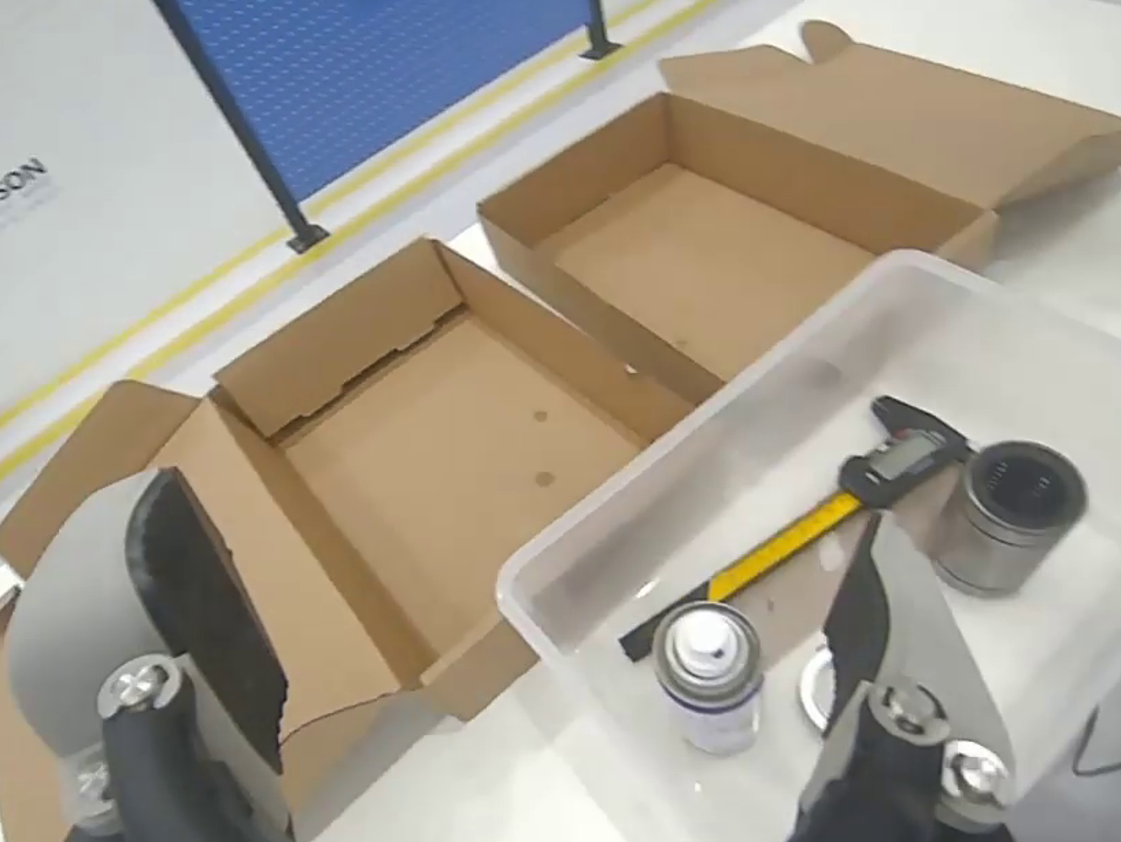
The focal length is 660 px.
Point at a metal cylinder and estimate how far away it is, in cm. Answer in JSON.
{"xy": [1018, 497], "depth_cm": 29.1}
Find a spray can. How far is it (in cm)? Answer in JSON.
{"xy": [709, 647], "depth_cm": 25.2}
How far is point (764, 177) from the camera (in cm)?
54.0
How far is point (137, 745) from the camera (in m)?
0.077
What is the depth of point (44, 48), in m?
1.688
